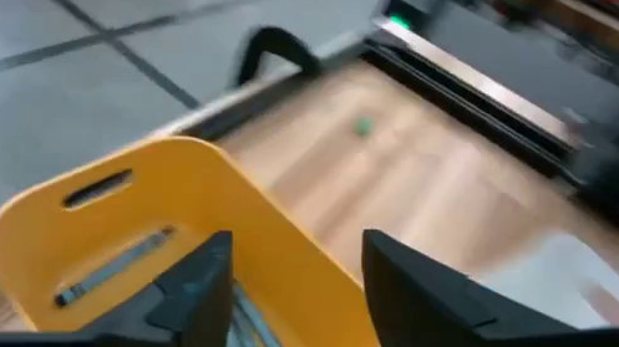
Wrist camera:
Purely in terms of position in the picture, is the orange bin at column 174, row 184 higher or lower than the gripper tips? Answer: higher
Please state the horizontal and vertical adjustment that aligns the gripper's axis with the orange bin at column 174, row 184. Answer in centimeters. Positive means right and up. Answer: -7.3, -4.3
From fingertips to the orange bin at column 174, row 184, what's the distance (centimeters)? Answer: 18.7
